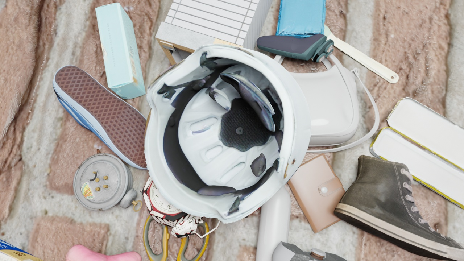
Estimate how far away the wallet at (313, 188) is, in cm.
60.9
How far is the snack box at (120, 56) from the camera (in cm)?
65.8
